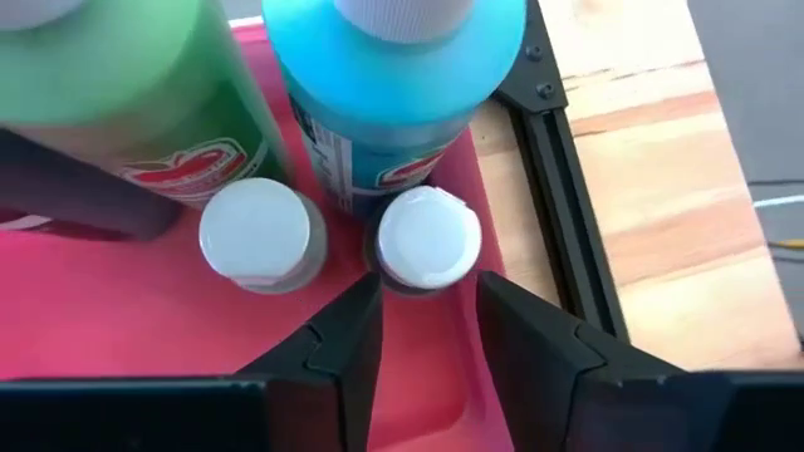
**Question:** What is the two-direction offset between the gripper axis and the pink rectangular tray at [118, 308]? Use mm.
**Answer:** The sideways and vertical offset from the gripper's axis to the pink rectangular tray at [118, 308] is 139 millimeters to the left and 46 millimeters down.

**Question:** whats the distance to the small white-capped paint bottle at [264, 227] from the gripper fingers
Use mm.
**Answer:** Right now, the small white-capped paint bottle at [264, 227] is 48 millimeters from the gripper tips.

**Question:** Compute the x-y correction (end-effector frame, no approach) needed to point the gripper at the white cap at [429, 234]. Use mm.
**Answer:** The sideways and vertical offset from the gripper's axis to the white cap at [429, 234] is 3 millimeters to the left and 16 millimeters up.

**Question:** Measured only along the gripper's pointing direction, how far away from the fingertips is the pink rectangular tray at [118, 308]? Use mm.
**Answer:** Moving straight along its axis, the tool tip reaches the level of the pink rectangular tray at [118, 308] after 63 millimeters.

